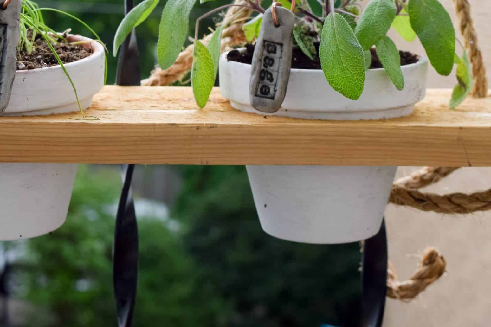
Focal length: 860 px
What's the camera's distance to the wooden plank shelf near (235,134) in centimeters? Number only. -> 43.6
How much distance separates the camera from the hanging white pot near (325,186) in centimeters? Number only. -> 47.1
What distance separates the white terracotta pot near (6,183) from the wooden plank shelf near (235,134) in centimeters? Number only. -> 12.5
